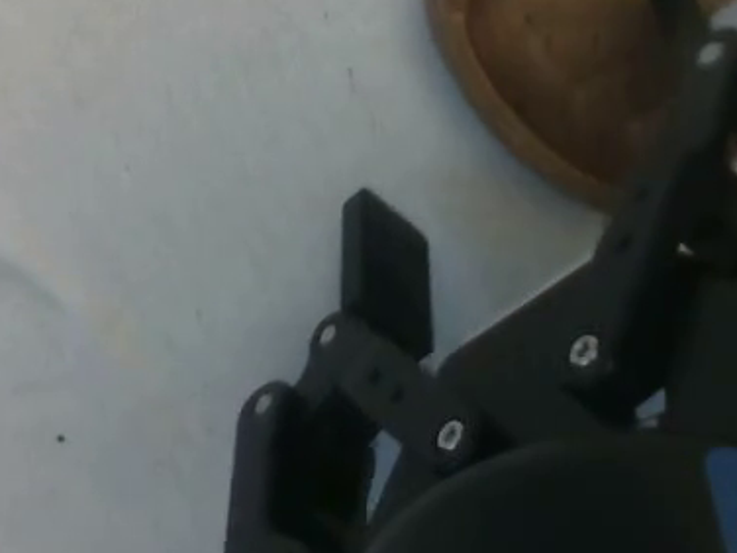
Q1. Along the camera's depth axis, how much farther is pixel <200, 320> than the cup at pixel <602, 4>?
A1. 5 centimetres

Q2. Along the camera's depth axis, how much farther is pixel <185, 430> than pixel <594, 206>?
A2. 5 centimetres

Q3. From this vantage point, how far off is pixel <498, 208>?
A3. 28 centimetres

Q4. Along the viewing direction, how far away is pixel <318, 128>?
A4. 28 centimetres

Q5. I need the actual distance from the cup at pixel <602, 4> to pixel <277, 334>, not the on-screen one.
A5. 12 centimetres

